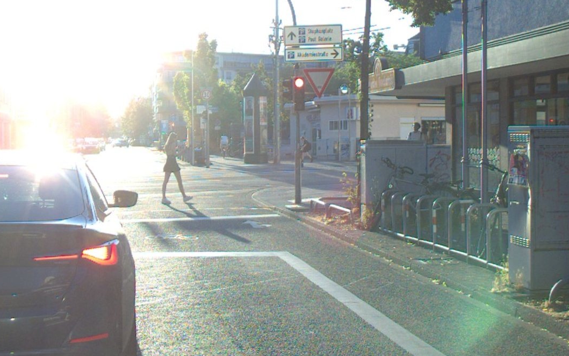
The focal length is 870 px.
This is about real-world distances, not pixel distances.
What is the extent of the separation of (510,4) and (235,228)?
8894 mm

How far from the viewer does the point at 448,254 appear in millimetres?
11714

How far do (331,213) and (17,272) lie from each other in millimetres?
13367

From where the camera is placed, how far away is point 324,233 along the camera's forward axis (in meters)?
15.5

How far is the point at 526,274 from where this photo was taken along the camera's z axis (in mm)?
9100

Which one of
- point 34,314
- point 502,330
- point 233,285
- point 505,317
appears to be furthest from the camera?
point 233,285

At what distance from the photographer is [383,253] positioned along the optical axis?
12493 mm

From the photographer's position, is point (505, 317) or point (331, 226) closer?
point (505, 317)

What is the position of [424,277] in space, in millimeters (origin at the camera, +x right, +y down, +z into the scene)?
(1677, 1132, 10450)

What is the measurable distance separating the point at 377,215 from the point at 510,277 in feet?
18.4

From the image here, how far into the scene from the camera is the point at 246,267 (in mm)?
10853

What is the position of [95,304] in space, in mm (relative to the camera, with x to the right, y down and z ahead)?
(-1017, 647, 4685)

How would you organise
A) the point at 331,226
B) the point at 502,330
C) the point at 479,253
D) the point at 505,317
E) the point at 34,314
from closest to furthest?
the point at 34,314, the point at 502,330, the point at 505,317, the point at 479,253, the point at 331,226

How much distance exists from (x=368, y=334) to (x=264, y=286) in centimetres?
252

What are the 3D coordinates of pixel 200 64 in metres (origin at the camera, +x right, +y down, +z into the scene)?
(-5.65, -7.23, 57.76)

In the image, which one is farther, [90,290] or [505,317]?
[505,317]

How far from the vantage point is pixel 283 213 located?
63.9ft

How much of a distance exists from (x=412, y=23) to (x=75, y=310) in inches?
569

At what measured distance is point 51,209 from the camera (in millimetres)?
4725

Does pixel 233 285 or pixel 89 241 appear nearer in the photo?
pixel 89 241

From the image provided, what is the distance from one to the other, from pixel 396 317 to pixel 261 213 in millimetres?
11482

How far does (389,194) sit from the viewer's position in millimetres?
14928

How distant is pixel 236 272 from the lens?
1055 cm
